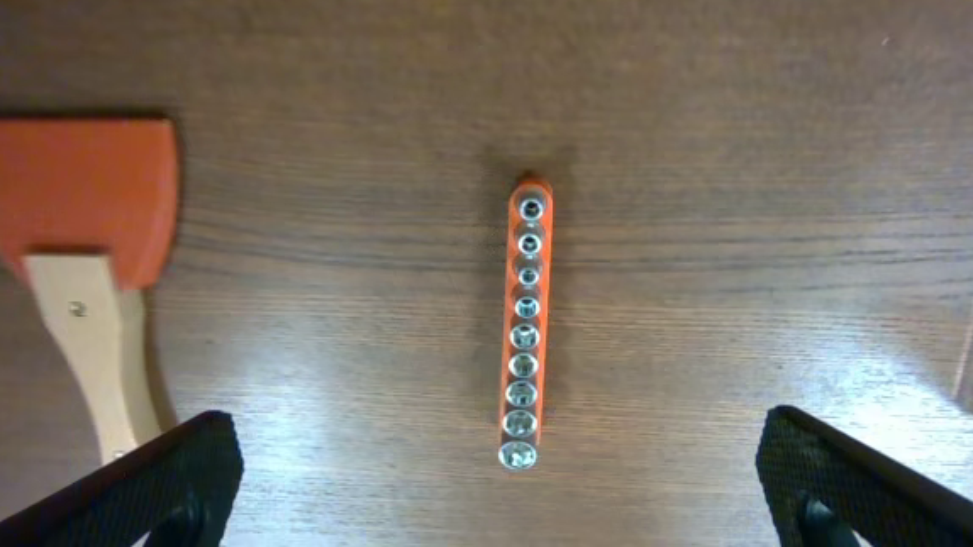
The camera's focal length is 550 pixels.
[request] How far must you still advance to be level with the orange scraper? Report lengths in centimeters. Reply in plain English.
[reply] About 13.4 cm, forward only.
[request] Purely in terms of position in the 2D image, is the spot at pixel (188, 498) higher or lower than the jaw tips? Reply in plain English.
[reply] The spot at pixel (188, 498) is lower in the 2D image.
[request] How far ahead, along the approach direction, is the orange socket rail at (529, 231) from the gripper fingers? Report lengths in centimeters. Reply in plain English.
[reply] Approx. 11.0 cm.
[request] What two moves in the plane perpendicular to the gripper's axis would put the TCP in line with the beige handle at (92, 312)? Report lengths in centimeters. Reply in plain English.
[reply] Move 17.0 cm to the left and 5.3 cm down.
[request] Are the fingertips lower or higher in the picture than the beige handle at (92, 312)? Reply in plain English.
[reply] The fingertips are lower in the picture.
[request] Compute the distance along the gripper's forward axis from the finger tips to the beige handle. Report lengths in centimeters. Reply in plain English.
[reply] Roughly 11.9 cm ahead of the tips.
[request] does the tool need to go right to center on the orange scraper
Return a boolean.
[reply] false
